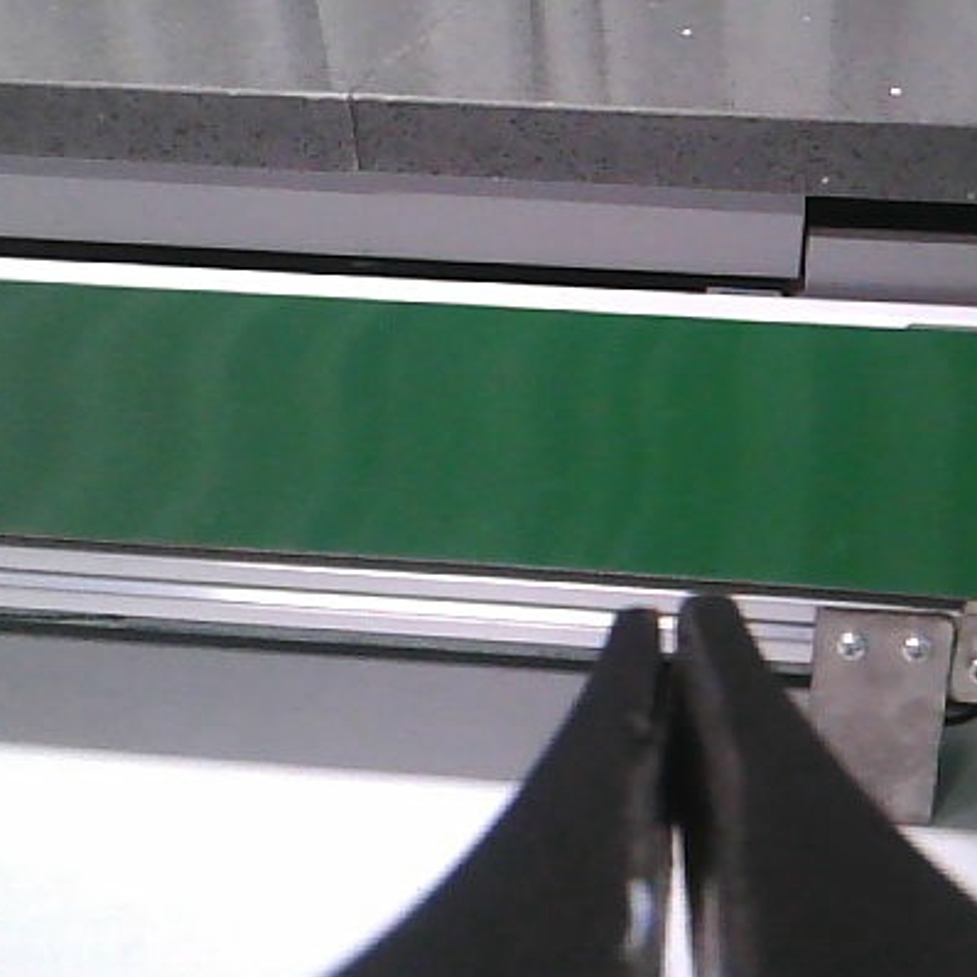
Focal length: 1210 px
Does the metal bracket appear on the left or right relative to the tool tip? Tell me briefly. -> That's right.
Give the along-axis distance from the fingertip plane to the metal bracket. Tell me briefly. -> 6.2in along the approach axis.
